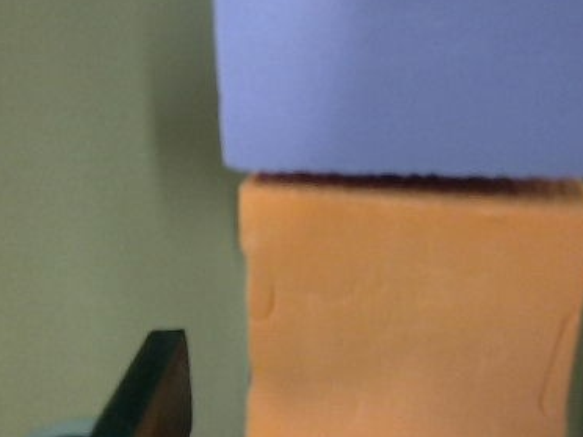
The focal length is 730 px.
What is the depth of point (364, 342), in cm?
12.2
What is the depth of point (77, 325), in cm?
20.3
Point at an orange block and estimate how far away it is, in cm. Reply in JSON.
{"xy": [417, 303], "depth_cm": 11.9}
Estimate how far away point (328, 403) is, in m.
0.13
